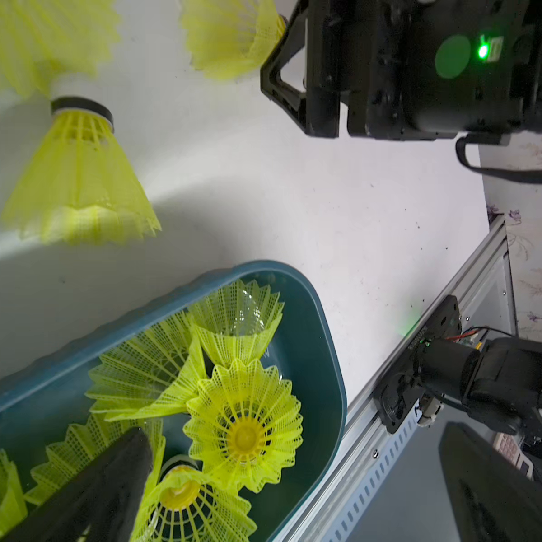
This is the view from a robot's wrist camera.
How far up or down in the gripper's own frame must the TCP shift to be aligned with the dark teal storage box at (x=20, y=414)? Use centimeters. Shift 5.1 centimeters down.
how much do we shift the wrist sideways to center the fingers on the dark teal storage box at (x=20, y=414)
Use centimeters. Just about 14.9 centimeters to the left.
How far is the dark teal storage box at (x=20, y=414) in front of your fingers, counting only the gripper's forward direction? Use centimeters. Looks like 4.9 centimeters.
